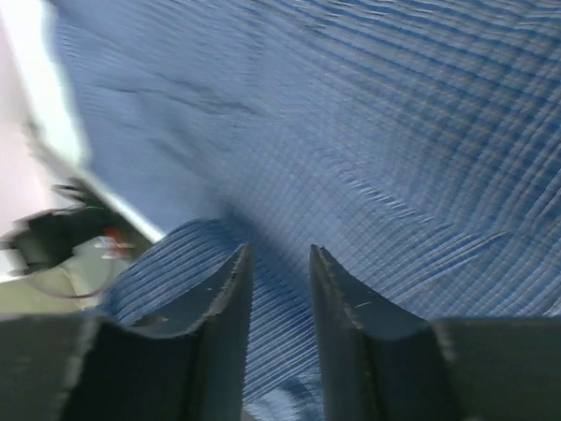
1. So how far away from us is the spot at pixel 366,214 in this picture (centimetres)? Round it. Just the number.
28
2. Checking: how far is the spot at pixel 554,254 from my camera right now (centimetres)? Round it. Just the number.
20
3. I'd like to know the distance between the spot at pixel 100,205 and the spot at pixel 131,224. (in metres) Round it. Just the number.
0.11
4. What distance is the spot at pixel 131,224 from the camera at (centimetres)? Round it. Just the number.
61
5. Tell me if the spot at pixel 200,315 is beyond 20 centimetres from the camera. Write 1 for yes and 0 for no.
0
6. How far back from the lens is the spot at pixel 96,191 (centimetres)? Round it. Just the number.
65
